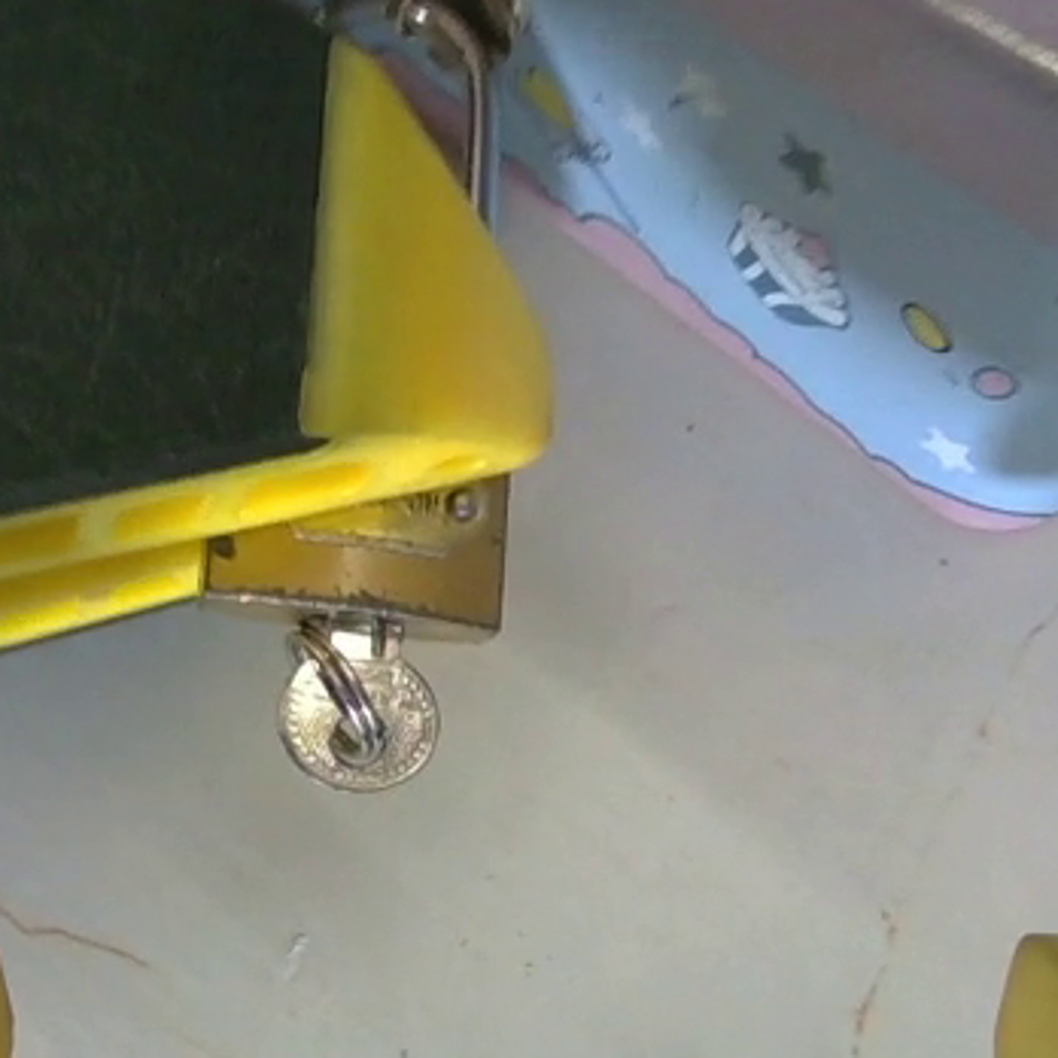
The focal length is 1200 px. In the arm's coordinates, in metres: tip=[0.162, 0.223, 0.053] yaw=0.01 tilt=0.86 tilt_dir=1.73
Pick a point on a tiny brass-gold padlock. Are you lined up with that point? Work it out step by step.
Tiny brass-gold padlock: pixel (357, 573)
Going straight down, the gripper lands at: (567, 1009)
Error right in the picture ≈ -0.015 m
Error up in the picture ≈ 0.038 m
Picture right, in the arm's axes = (cos(yaw), sin(yaw)) = (cos(0.01), sin(0.01)) = (1.000, 0.010)
Picture up, in the arm's axes = (-sin(yaw), cos(yaw)) = (-0.010, 1.000)
Move = error right × picture right + error up × picture up = -0.015 × (1.000, 0.010) + 0.038 × (-0.010, 1.000) = (-0.015, 0.038) m
Goal = tip + move = (0.162, 0.223) + (-0.015, 0.038) = (0.147, 0.261) m
Length of the move = √((-0.015)² + 0.038²) = 0.041 m
Lined up (within 0.02 m)? 0.041 ≥ 0.02, so no
